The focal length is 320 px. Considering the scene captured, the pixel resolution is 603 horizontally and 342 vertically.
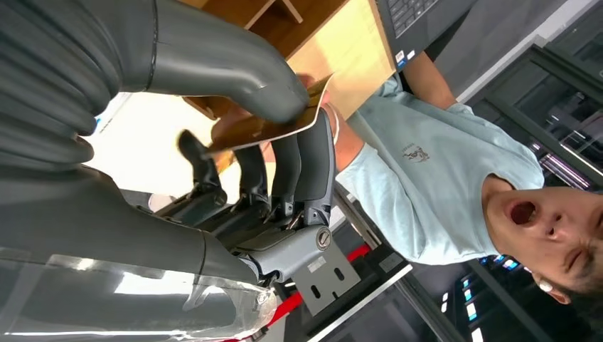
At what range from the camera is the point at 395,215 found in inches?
18.80

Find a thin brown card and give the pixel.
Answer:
(269,126)

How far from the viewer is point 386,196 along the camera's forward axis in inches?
18.64
